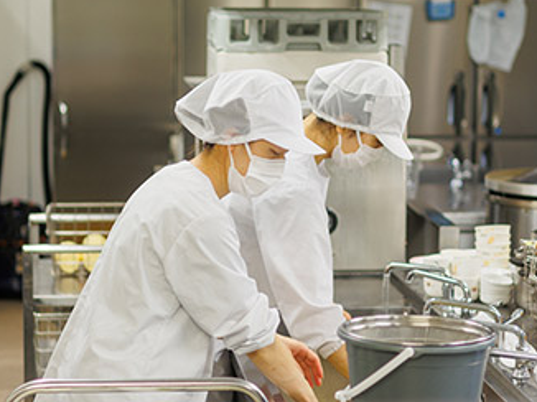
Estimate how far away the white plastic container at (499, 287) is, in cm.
320.1
